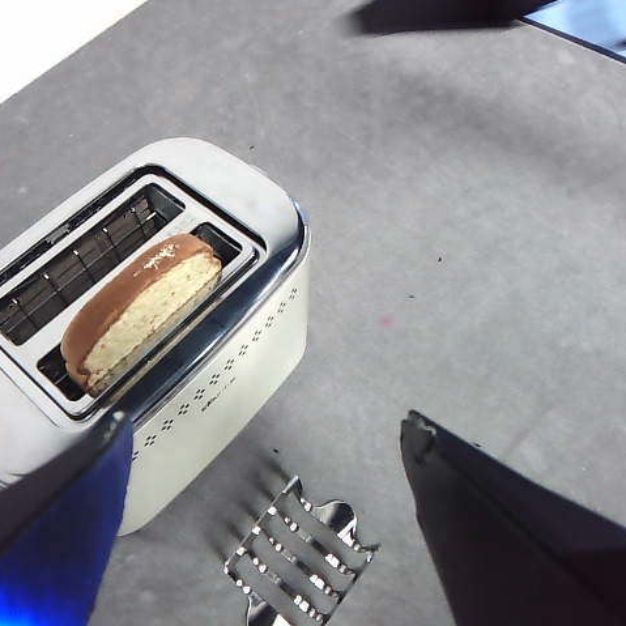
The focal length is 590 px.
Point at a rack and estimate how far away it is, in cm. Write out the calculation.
Pixel: (301, 554)
Edges: (250, 530), (343, 597)
Size in the image = sqrt((343 - 250)**2 + (597 - 530)**2) = 115 px
Physical size ~ 8.5 cm
Distance from the camera = focal length * physical size / size in the image = 590 * 8.5 / 115 = 43.6 cm
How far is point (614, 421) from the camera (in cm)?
50.0
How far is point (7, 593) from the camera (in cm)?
8.0
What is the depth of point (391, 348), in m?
0.542
